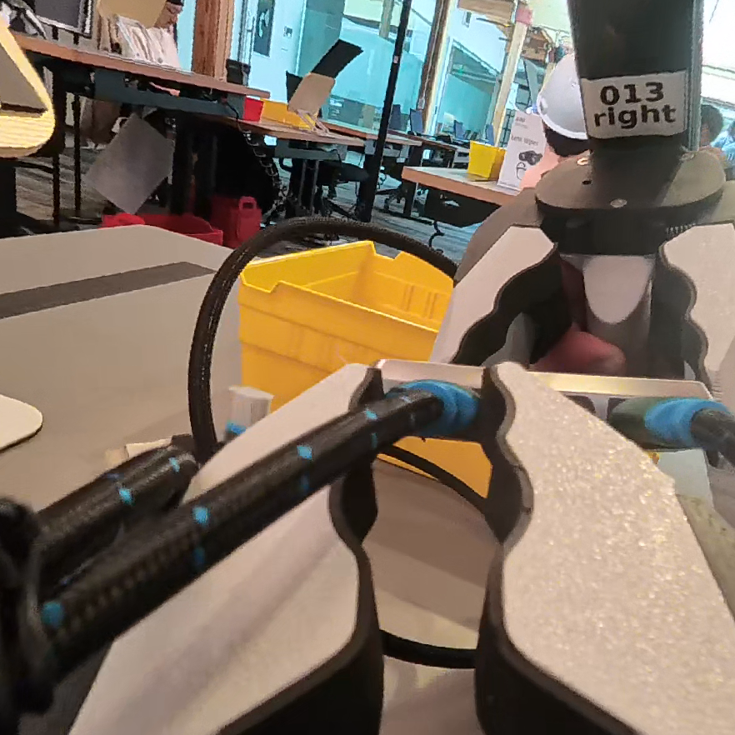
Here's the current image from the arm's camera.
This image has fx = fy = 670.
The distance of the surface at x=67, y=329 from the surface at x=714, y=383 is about 52.1 cm.
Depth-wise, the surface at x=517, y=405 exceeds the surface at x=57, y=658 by 5.2 cm.
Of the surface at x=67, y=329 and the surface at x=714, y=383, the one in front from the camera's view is the surface at x=714, y=383.
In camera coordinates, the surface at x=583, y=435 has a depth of 10.1 cm.
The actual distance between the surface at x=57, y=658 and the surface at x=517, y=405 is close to 7.5 cm.
